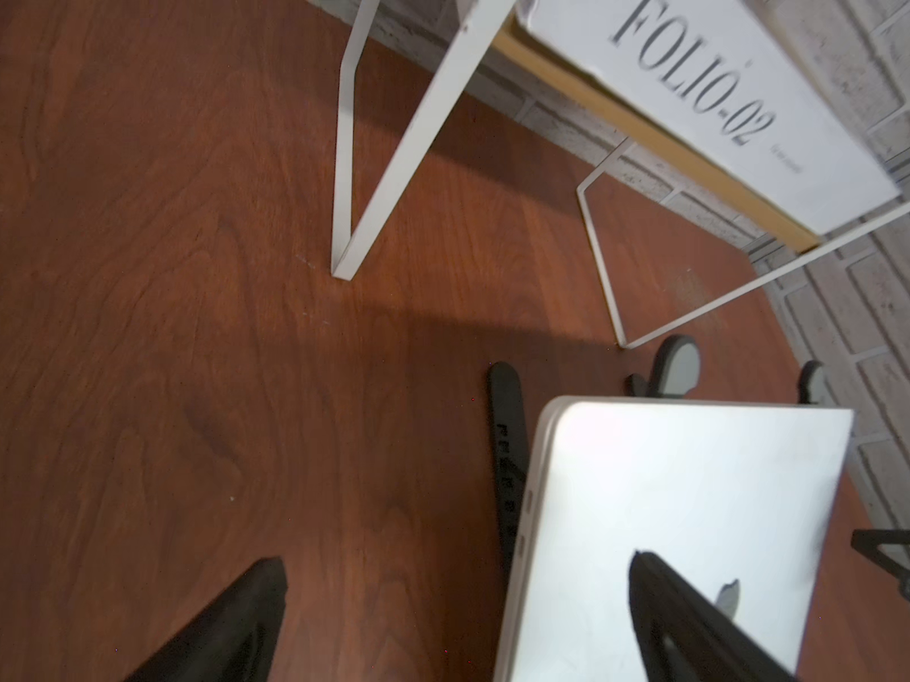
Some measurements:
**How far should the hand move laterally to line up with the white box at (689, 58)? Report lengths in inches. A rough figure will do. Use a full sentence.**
Lining my fingers up with the white box at (689, 58) takes a sideways move of 3 inches to the right.

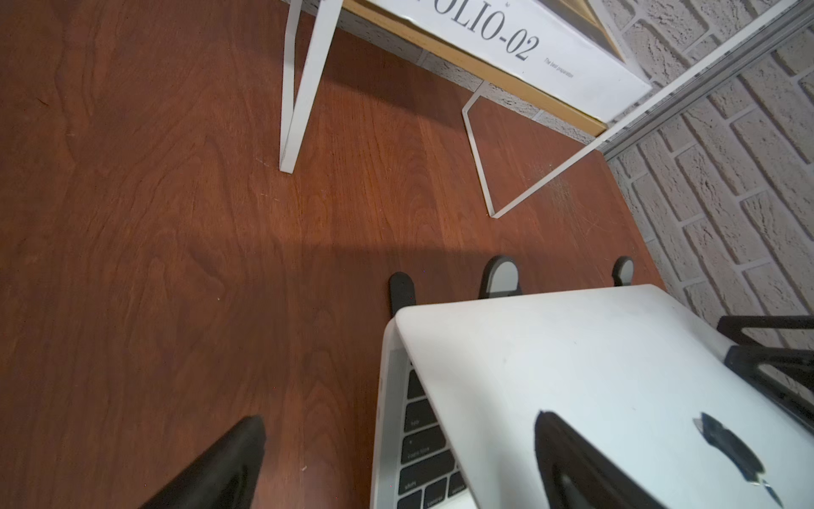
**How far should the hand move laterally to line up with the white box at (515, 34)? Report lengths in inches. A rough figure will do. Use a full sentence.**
Lining my fingers up with the white box at (515, 34) takes a sideways move of 3 inches to the right.

